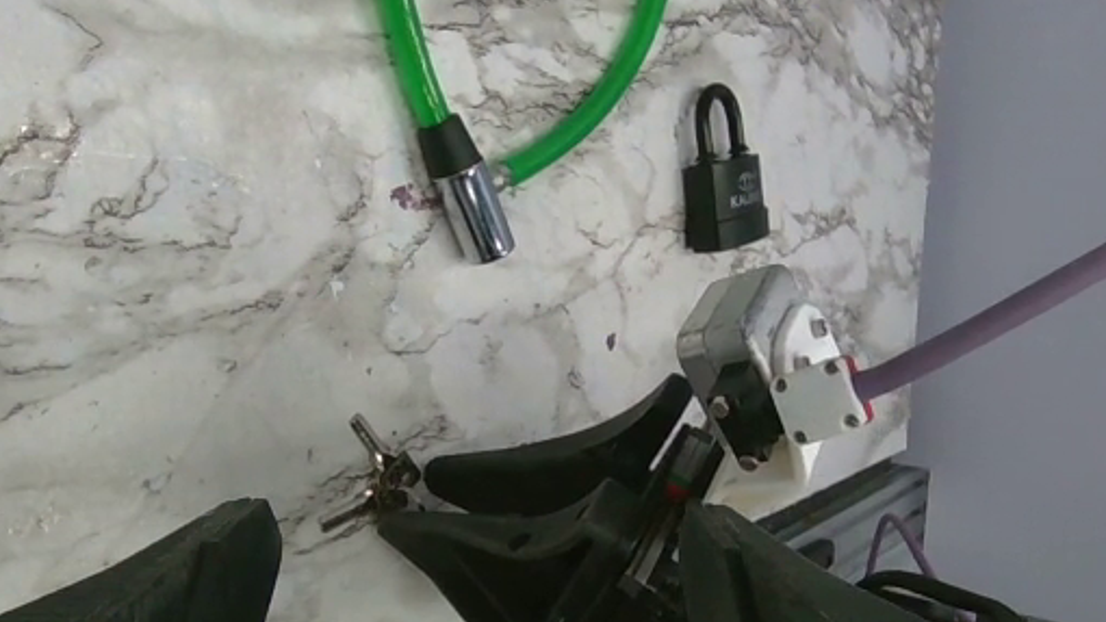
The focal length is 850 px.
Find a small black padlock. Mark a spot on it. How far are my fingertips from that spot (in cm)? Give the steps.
Where the fingertips would meet: pixel (476, 521), depth: about 14.9 cm
Small black padlock: pixel (727, 213), depth: about 46.4 cm
Forward = object depth - fingertip depth = 46.4 - 14.9 = 31.5 cm
Right of the fingertips: about 12.3 cm
Down from the fingertips: about -12.8 cm
Distance = sqrt(forward^2 + right^2 + down^2) = sqrt(31.5^2 + 12.3^2 + (-12.8)^2) = 36.2 cm
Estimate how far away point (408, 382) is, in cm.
35.0
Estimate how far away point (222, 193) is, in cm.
28.1
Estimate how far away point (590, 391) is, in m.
0.437
